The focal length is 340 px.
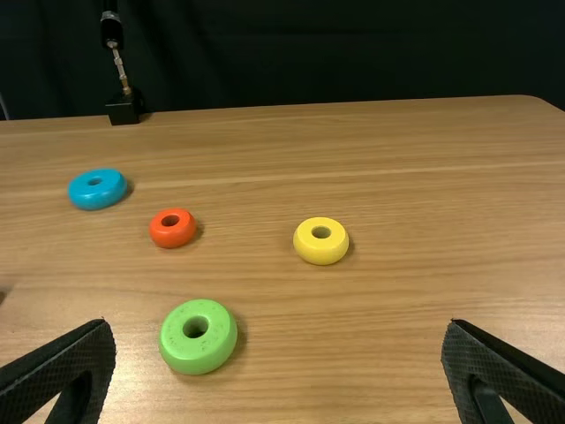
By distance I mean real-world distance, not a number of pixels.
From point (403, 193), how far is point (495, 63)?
454mm

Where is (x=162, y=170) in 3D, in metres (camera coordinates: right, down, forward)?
(-0.146, -0.055, 0.438)

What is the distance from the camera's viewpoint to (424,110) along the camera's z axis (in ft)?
1.817

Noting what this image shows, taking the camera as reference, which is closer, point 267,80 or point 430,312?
point 430,312

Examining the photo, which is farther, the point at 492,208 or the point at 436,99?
the point at 436,99

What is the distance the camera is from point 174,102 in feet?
2.322

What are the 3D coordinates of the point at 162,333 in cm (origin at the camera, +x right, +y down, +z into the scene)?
(-7.7, 8.1, 23.1)

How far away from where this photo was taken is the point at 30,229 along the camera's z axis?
0.356m

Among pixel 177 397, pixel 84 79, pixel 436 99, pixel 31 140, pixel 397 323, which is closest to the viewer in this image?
pixel 177 397

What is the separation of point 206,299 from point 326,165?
247mm

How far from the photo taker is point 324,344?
242mm

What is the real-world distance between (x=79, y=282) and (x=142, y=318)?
0.257ft

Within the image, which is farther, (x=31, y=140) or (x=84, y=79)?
(x=84, y=79)

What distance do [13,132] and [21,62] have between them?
0.658 ft

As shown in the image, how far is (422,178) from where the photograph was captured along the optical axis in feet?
1.313

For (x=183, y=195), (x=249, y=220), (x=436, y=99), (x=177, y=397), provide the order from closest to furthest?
(x=177, y=397)
(x=249, y=220)
(x=183, y=195)
(x=436, y=99)

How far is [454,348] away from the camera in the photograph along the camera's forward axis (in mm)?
88

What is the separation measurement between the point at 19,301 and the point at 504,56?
0.810 m

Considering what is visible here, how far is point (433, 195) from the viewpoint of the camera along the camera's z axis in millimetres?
374

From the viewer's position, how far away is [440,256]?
30.3cm

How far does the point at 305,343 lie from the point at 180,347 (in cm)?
8.6

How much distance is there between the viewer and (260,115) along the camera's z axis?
56.4cm

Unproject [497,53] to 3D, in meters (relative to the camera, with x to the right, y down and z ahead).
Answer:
(0.407, -0.296, 0.625)
